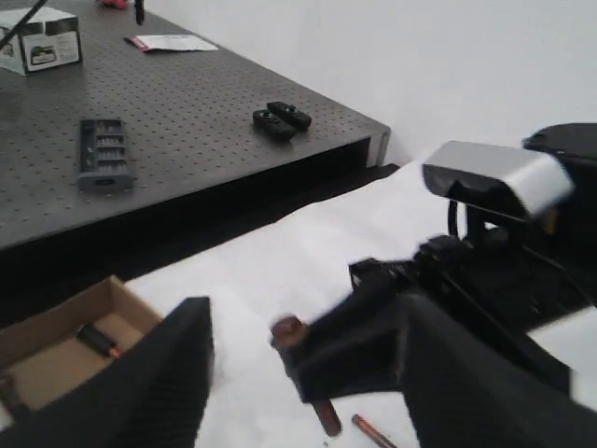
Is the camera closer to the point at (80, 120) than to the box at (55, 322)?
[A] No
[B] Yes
[A]
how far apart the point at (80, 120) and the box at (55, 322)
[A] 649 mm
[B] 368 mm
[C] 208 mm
[B]
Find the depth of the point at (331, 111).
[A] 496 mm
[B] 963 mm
[B]
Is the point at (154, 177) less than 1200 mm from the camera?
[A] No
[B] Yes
[B]
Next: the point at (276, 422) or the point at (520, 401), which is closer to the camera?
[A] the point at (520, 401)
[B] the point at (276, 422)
[A]
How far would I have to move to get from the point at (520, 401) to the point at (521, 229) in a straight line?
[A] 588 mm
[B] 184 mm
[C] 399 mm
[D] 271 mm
[B]
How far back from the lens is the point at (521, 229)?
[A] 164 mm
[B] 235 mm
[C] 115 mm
[B]
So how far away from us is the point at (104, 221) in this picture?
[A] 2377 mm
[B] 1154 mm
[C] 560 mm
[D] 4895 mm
[C]
